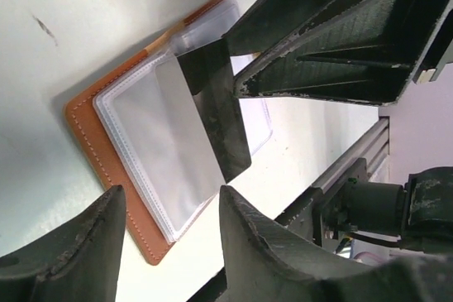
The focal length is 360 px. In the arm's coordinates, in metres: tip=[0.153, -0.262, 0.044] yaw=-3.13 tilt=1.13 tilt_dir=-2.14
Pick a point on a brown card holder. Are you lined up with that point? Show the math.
Brown card holder: pixel (79, 111)
Spot straight below the gripper: (110, 186)
Offset right in the image ≈ -0.021 m
Offset up in the image ≈ 0.035 m
Image right, in the arm's axes = (cos(yaw), sin(yaw)) = (cos(-3.13), sin(-3.13)) = (-1.000, -0.012)
Image up, in the arm's axes = (-sin(yaw), cos(yaw)) = (0.012, -1.000)
Move = offset right × image right + offset up × image up = -0.021 × (-1.000, -0.012) + 0.035 × (0.012, -1.000) = (0.021, -0.035) m
New position = tip + move = (0.153, -0.262) + (0.021, -0.035) = (0.174, -0.297) m
Length of the move = √(0.021² + (-0.035)²) = 0.041 m
Lined up (within 0.02 m)? 0.041 ≥ 0.02, so no
